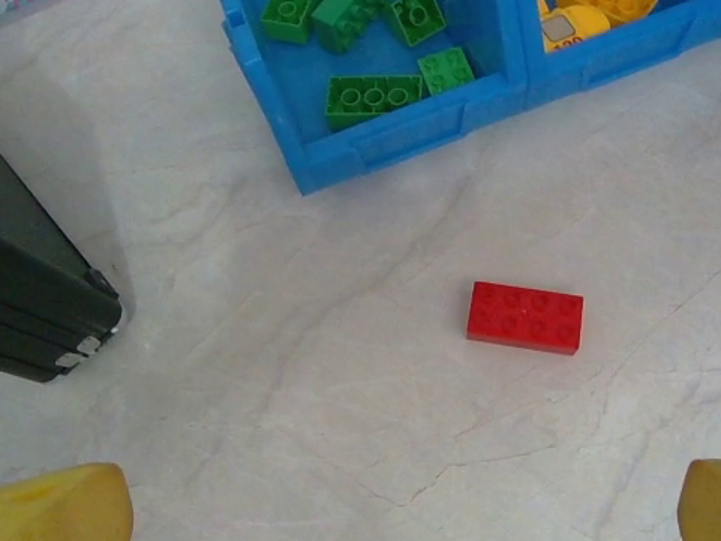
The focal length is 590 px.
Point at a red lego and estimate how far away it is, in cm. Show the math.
Location: (507, 315)
Edge pixels: (471, 310), (581, 326)
Size in the image = sqrt((581 - 471)^2 + (326 - 310)^2) = 111 px
Actual size: about 6.3 cm
Distance = focal length * actual size / size in the image = 590 * 6.3 / 111 = 33.5 cm
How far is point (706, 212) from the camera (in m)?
0.37
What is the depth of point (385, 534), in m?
0.32
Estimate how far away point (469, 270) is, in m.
0.37
